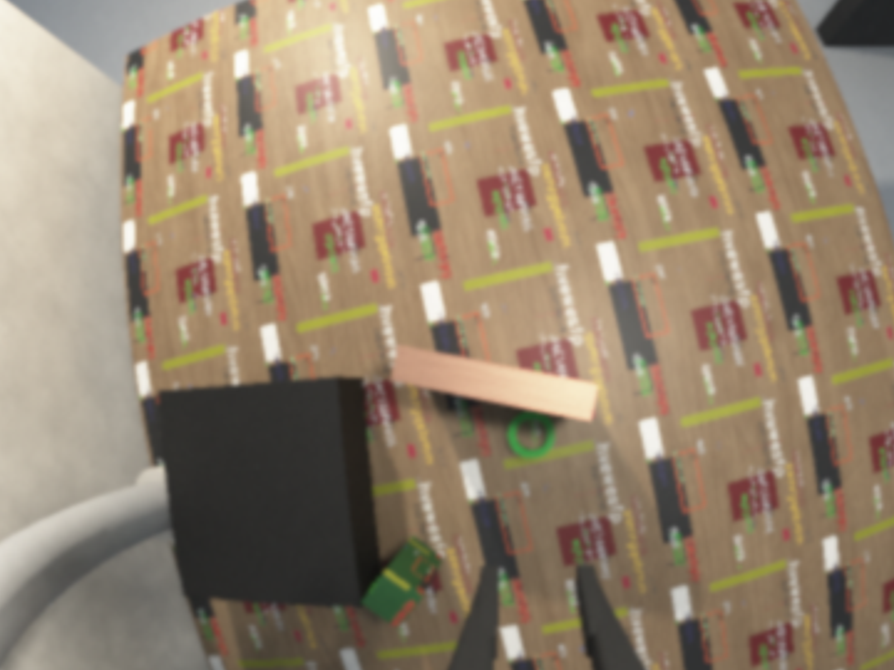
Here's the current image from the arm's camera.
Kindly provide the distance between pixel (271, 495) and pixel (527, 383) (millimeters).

271 millimetres.

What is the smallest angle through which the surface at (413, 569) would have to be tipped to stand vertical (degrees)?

0 degrees.

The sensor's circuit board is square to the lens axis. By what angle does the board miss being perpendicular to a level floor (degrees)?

80 degrees.

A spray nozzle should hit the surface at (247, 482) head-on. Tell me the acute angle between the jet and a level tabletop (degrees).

90 degrees.

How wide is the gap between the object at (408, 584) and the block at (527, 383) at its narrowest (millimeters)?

162 millimetres.

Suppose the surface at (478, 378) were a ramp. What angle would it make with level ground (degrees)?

0 degrees.

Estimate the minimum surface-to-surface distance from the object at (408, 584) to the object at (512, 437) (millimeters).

139 millimetres.

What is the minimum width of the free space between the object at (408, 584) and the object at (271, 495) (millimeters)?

11 millimetres.

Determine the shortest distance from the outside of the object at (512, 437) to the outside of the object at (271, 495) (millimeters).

148 millimetres.

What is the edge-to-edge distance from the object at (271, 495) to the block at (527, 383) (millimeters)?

65 millimetres.

